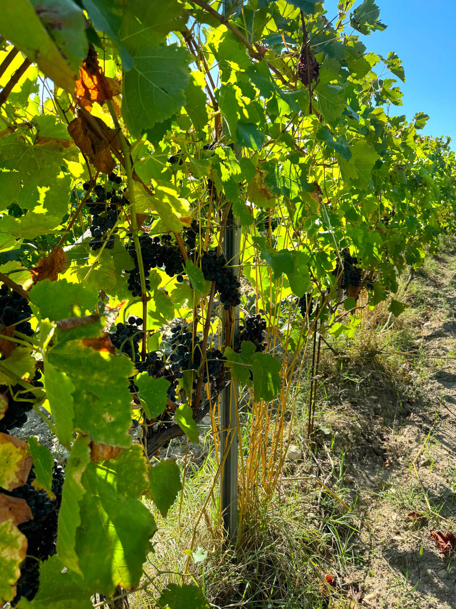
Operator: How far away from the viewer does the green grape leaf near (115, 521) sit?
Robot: 49.0 cm.
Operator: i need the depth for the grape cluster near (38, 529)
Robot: 67.4 cm.
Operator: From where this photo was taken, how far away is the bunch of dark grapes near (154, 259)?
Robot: 97.2 cm.
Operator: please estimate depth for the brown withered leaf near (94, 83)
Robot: 55.9 cm.
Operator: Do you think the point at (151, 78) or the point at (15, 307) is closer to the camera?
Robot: The point at (151, 78).
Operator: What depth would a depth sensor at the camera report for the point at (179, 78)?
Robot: 47.7 cm.
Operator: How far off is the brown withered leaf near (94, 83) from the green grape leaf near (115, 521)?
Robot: 40.4 cm.
